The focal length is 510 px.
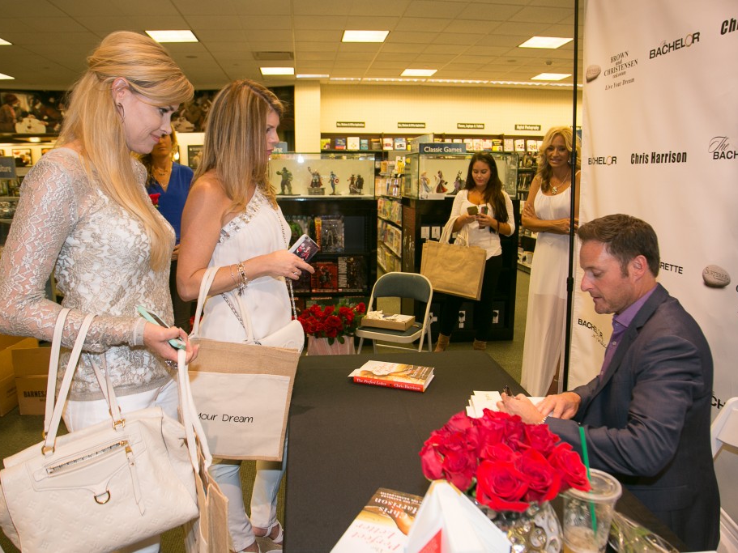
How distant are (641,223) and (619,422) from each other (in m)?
0.57

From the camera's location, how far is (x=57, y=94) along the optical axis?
35.3 feet

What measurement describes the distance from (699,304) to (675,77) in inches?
35.4

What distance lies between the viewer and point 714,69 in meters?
1.85

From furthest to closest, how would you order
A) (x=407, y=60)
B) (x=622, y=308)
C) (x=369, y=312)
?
(x=407, y=60)
(x=369, y=312)
(x=622, y=308)

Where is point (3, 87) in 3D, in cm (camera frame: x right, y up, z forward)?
(-755, 392, 1041)

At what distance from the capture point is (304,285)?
4782 millimetres

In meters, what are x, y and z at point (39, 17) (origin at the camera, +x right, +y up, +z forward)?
(-4.19, 3.29, 6.41)

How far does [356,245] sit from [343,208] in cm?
41

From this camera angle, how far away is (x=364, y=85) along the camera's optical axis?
1150 centimetres

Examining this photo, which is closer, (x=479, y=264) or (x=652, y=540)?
(x=652, y=540)

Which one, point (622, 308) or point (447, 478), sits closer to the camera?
point (447, 478)

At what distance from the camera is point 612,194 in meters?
2.47

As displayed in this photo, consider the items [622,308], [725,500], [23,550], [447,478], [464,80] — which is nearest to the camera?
[447,478]

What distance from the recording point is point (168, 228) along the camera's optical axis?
140 centimetres

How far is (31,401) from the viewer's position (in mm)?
3505

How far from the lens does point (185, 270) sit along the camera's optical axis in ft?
5.33

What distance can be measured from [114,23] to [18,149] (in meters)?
6.38

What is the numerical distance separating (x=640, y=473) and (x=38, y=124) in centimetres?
1281

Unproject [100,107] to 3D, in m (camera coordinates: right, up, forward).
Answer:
(-0.64, 0.41, 1.21)

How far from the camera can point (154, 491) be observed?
1.06 meters

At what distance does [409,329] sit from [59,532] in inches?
117

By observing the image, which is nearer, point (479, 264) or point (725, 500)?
point (725, 500)
